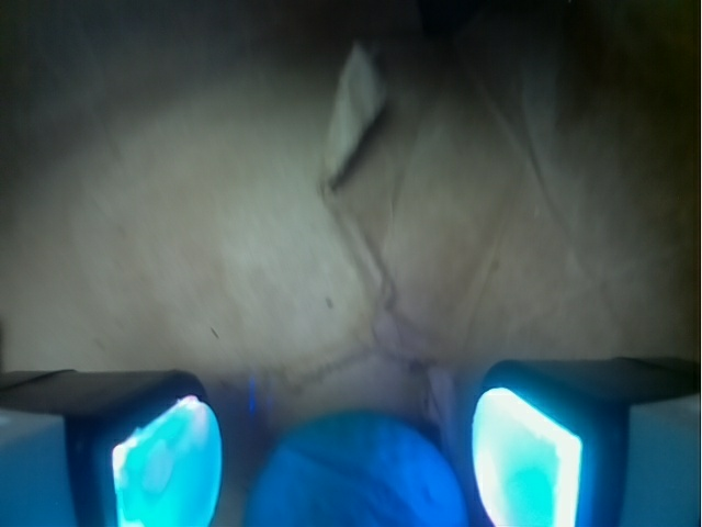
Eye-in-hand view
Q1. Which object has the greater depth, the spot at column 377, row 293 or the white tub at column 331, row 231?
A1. I can't spot any white tub.

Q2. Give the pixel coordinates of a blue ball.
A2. column 357, row 471

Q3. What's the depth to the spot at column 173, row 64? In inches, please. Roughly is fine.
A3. Roughly 3 inches.

